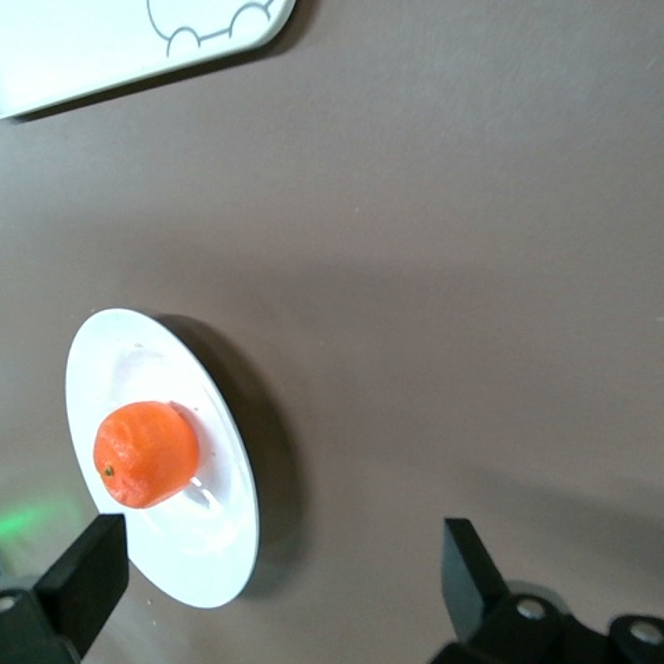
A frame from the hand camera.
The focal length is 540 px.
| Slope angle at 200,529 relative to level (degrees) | 20 |
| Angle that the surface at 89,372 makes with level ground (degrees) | 22 |
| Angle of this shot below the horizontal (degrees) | 49 |
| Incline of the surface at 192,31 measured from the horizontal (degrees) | 3 |
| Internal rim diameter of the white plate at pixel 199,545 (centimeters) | 20.9 |
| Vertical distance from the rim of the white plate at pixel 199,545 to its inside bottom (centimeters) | 2.6 |
